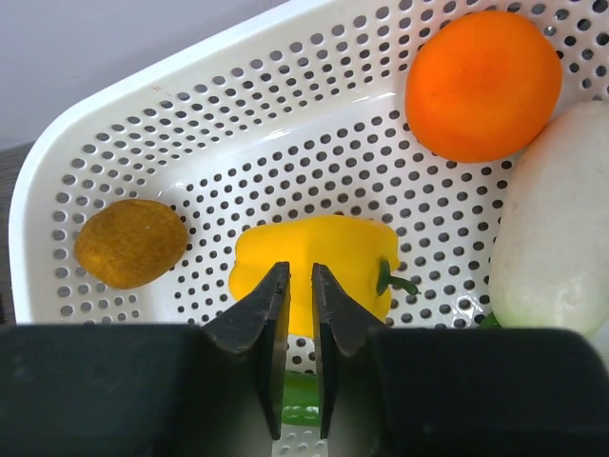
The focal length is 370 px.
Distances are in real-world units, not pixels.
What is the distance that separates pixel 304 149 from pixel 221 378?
223 millimetres

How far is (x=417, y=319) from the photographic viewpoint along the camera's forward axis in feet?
0.766

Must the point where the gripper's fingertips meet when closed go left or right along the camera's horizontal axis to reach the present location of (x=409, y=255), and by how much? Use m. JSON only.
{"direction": "right", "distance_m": 0.069}

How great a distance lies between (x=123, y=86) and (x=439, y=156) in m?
0.189

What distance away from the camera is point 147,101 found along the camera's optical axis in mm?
208

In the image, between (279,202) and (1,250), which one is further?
(1,250)

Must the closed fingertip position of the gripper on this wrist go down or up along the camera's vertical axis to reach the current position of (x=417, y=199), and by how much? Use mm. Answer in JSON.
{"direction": "up", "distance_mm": 36}

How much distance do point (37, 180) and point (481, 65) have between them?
0.248m

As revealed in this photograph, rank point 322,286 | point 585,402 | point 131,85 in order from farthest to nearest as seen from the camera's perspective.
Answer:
1. point 131,85
2. point 322,286
3. point 585,402

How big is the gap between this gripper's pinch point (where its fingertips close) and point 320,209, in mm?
109

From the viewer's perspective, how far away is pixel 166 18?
20.4cm

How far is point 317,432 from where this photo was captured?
0.744 ft

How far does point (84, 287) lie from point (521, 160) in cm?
27.1

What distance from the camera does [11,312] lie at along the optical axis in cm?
31.8

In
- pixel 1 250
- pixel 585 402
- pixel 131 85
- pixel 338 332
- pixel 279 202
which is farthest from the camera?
pixel 1 250

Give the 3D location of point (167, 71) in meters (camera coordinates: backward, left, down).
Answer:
(-0.193, 0.072, -0.082)

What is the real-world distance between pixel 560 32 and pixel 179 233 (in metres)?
0.254

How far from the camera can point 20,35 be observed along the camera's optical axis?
0.201 m

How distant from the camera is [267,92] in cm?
22.7

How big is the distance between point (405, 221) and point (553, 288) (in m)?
0.091

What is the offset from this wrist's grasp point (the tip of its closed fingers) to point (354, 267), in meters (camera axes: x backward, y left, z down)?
(-0.032, -0.026, 0.001)

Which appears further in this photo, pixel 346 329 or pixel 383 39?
pixel 383 39

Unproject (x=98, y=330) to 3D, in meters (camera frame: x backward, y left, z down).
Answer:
(-0.035, 0.020, 0.010)

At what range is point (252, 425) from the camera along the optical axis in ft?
0.232

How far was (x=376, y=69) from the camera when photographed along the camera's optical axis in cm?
22.7

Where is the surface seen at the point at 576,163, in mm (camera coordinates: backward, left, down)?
(-171, -125, -30)

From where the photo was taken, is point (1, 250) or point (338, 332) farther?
point (1, 250)
